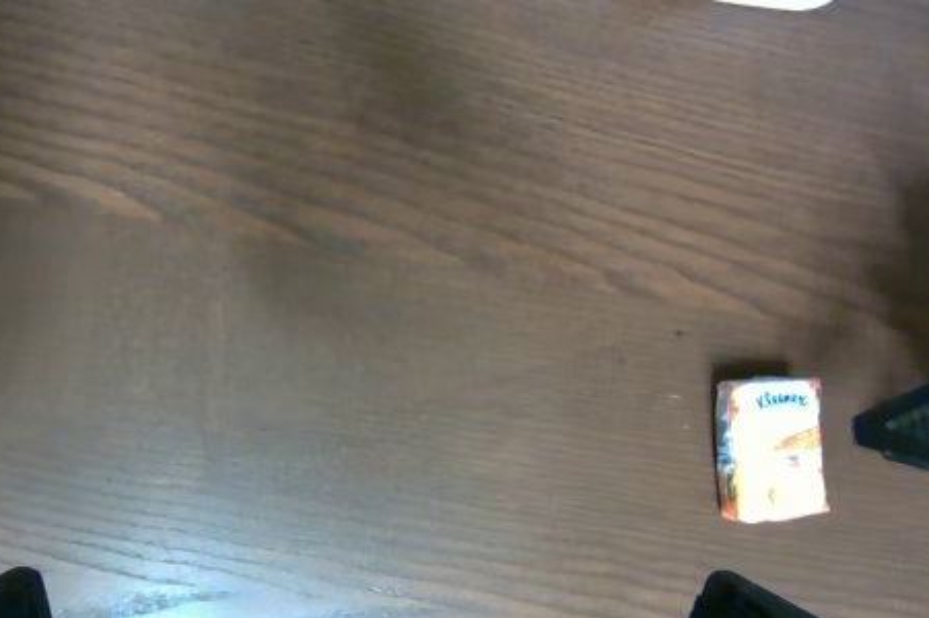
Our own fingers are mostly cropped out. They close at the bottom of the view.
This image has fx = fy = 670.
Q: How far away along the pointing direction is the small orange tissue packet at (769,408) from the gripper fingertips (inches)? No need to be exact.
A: 9 inches
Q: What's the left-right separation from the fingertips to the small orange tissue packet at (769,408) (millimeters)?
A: right: 209 millimeters
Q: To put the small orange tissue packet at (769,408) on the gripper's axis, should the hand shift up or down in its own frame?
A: down
